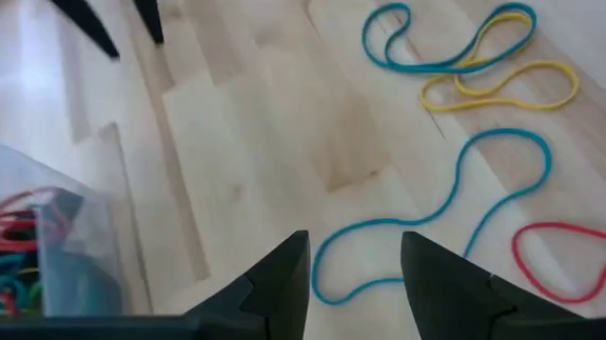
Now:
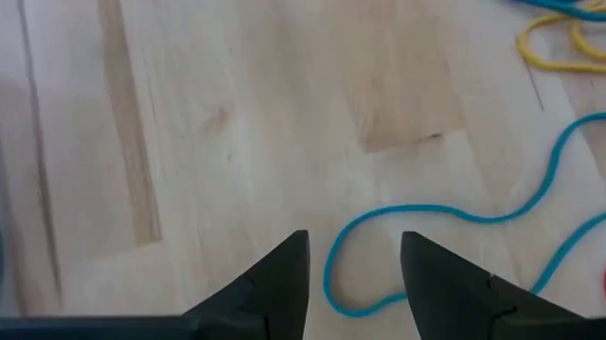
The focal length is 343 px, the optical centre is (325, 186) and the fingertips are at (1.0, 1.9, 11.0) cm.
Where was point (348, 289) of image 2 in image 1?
[328, 284]
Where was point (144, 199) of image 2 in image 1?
[198, 251]
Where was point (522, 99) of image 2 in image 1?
[429, 135]
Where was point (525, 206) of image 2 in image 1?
[443, 206]
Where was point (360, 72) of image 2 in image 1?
[318, 141]
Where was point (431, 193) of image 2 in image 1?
[376, 211]
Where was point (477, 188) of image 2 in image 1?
[408, 202]
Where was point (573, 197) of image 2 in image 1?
[477, 192]
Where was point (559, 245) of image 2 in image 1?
[473, 229]
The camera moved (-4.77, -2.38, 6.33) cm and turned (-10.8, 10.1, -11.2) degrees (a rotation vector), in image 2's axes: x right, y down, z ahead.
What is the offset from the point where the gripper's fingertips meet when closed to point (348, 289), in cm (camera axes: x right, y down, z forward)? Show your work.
Same point in image 1: (328, 284)
Lens distortion: small
Corrected for the turn = (328, 284) rotated by (10.8, -10.1, 11.2) degrees = (255, 211)
Shift in x = 255 - 348 = -93 px
Pixels from centre = 255 - 325 = -70 px
Depth = (focal length * move right - pixels from centre * move ahead) / shift = (343 * (-4.77) - (-70) * 6.33) / (-93) = (-1636.11 - (-443.1)) / (-93) = -1193.01 / (-93) = 12.8 cm
Right of the camera = (x - centre x) * depth / focal length = (348 - 325) * 12.8 / 343 = 0.9 cm
Down from the camera = (y - centre y) * depth / focal length = (289 - 186) * 12.8 / 343 = 3.8 cm
Offset = (right, down, depth) - fingertips = (0.9, 3.8, 12.8) - (1.0, 1.9, 11.0) = (-0.1, 1.9, 1.8) cm
If I closed now, would that point be between the fingertips? no
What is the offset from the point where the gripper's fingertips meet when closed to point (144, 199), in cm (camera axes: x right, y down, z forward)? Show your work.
Same point in image 1: (198, 251)
Lens distortion: small
Corrected for the turn = (198, 251) rotated by (10.8, -10.1, 11.2) degrees = (121, 155)
Shift in y = 155 - 199 = -44 px
Pixels from centre = 155 - 186 = -31 px
Depth = (focal length * move down - pixels from centre * move ahead) / shift = (343 * (-2.38) - (-31) * 6.33) / (-44) = (-816.34 - (-196.23)) / (-44) = -620.11 / (-44) = 14.1 cm
Right of the camera = (x - centre x) * depth / focal length = (144 - 325) * 14.1 / 343 = -7.4 cm
Down from the camera = (y - centre y) * depth / focal length = (199 - 186) * 14.1 / 343 = 0.5 cm
Offset = (right, down, depth) - fingertips = (-7.4, 0.5, 14.1) - (1.0, 1.9, 11.0) = (-8.4, -1.4, 3.1) cm
If I closed now, would that point be between the fingertips? no
